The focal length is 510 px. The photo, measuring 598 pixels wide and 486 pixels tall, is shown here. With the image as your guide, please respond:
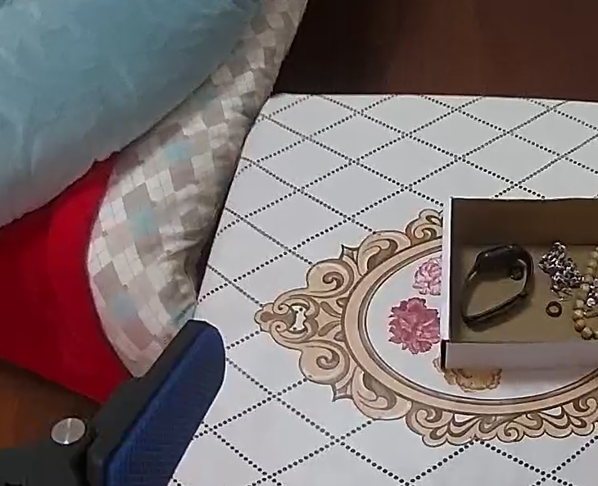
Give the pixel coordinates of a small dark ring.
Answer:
(553,307)

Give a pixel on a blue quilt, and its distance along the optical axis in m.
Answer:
(80, 15), 0.464 m

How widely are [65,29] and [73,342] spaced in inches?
12.84

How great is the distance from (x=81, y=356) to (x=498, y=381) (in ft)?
1.438

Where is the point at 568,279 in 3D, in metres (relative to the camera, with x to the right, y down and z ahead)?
(0.221, 0.036, 0.376)

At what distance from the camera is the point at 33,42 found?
17.48 inches

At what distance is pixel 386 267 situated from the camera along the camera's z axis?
0.432 m

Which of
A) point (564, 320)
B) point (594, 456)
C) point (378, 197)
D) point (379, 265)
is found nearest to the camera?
point (594, 456)

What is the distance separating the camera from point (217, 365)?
11.6 centimetres

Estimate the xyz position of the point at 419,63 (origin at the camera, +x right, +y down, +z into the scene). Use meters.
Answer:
(0.292, -0.447, 1.171)

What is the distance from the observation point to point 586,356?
31.8 cm

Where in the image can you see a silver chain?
[561, 262]

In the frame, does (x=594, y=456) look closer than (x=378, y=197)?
Yes

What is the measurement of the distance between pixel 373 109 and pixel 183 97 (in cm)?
21.7

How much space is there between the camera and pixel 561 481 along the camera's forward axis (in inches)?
12.13

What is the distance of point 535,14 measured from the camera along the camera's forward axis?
1.188m

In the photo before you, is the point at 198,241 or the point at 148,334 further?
the point at 198,241

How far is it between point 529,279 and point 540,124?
194 millimetres

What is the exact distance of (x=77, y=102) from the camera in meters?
0.443

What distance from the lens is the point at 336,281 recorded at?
1.433 feet

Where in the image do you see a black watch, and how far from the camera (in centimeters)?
[496,283], 39.7 centimeters
